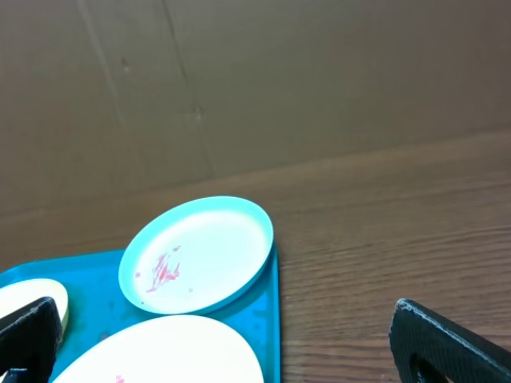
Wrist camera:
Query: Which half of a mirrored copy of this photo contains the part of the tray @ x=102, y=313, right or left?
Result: right
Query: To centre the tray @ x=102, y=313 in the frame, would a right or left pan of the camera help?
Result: left
